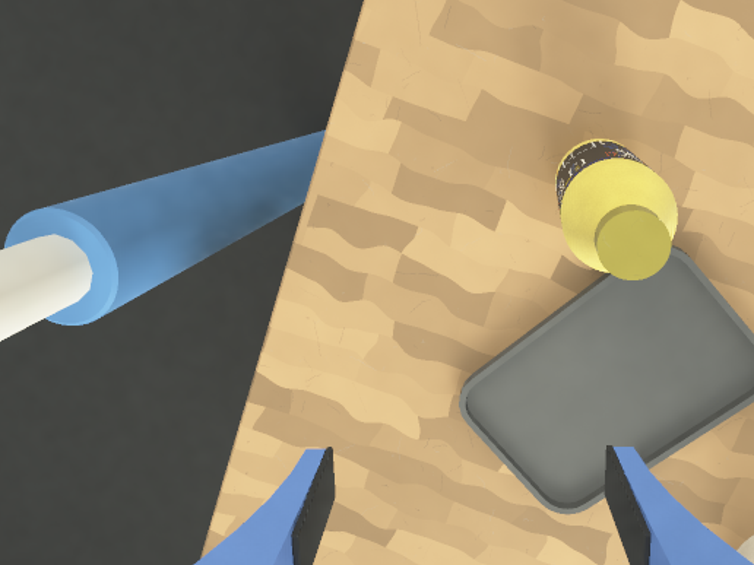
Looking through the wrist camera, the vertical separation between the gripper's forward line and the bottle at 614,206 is 4.3cm up.
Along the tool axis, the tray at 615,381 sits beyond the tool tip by 29.5cm.
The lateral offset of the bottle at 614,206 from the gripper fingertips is 6.5cm right.
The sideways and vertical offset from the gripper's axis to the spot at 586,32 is 7.5cm right and 13.1cm up.
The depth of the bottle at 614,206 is 29.0cm.
